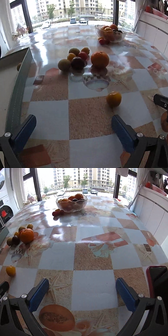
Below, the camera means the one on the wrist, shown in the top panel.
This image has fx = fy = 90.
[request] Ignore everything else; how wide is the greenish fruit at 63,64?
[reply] roughly 2.5 cm
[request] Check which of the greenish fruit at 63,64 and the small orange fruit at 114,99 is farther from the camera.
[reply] the greenish fruit
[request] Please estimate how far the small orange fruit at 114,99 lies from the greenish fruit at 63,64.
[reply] roughly 11.4 cm
